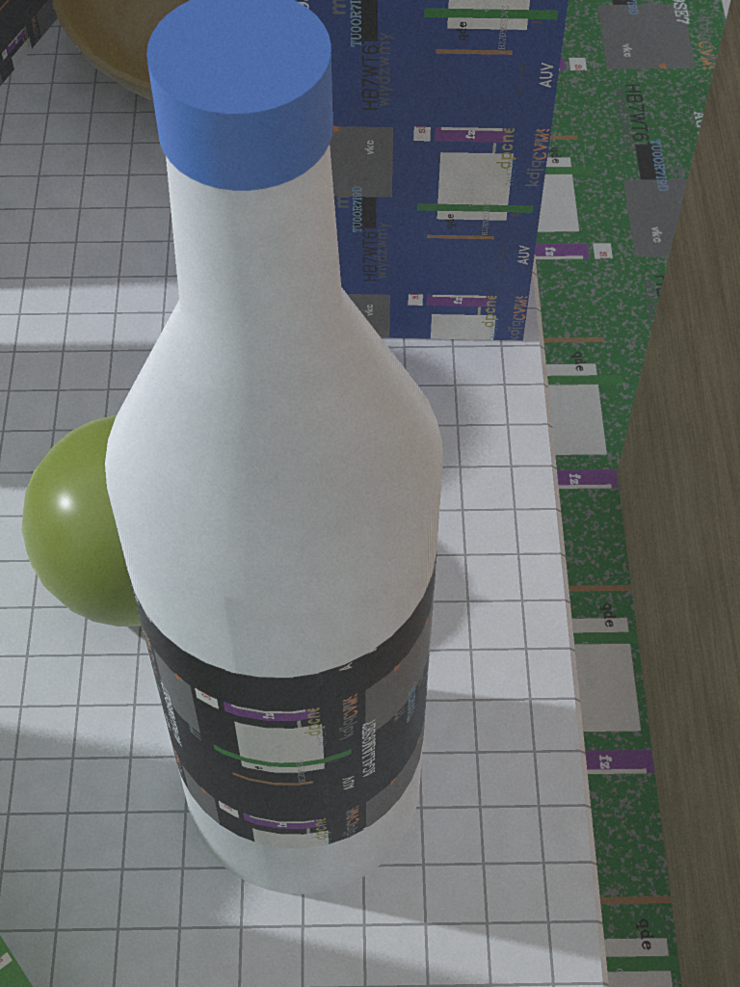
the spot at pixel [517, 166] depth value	0.525 m
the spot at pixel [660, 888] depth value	1.331 m
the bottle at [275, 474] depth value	0.309 m
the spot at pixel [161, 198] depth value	0.646 m
